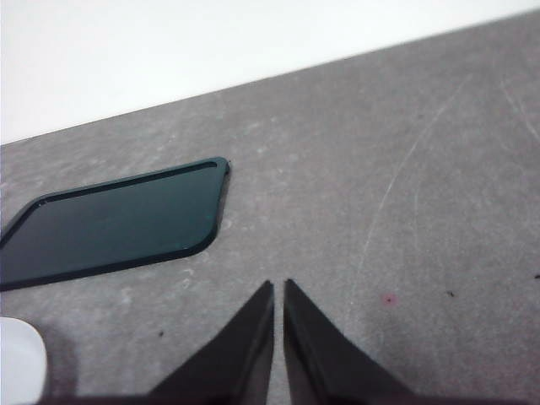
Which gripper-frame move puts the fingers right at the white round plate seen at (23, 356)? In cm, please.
left by 18.5cm / down by 13.3cm / forward by 11.3cm
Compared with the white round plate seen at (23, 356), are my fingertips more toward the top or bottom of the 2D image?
top
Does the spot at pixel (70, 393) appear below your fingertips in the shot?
yes
